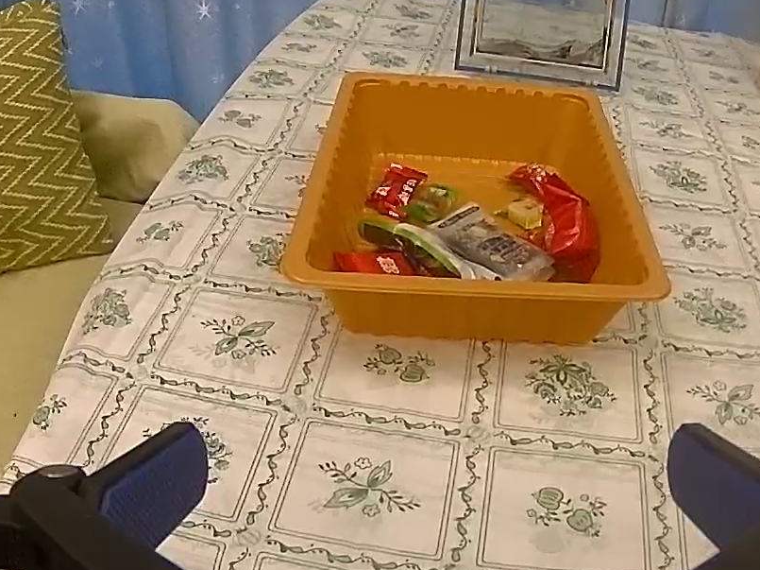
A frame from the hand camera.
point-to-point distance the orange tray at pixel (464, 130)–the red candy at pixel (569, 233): 17.6 cm
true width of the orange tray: 21.4 cm
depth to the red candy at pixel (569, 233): 45.3 cm
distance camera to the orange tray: 58.9 cm
